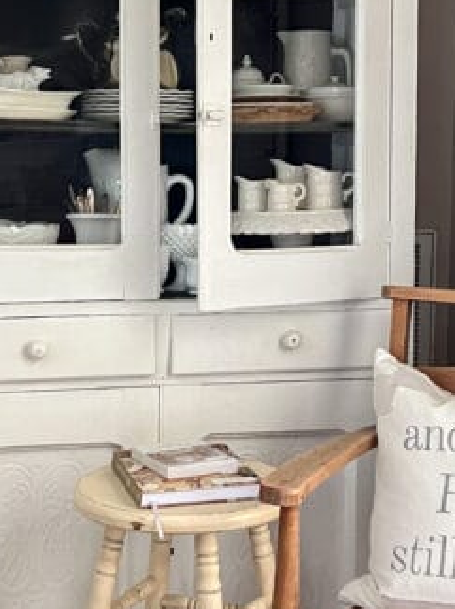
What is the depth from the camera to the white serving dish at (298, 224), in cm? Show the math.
Opposite edges: (230, 224), (352, 221)
Actual size parallel to the image plane: about 21.4 cm
Size in pixels = sqrt((352 - 230)^2 + (224 - 221)^2) = 122 px
Focal length: about 1250 px
Distance from the camera = focal length * actual size / size in pixels = 1250 * 21.4 / 122 = 219.3 cm
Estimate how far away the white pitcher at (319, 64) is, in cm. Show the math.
Opposite edges: (282, 61), (352, 61)
Actual size parallel to the image plane: about 12.6 cm
Size in pixels = 352 - 282 = 70 px
Distance from the camera = focal length * actual size / size in pixels = 1250 * 12.6 / 70 = 225.0 cm
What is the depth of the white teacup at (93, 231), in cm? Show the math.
Opposite edges: (67, 219), (120, 219)
Actual size parallel to the image plane: about 9.3 cm
Size in pixels = 120 - 67 = 53 px
Distance from the camera = focal length * actual size / size in pixels = 1250 * 9.3 / 53 = 219.3 cm
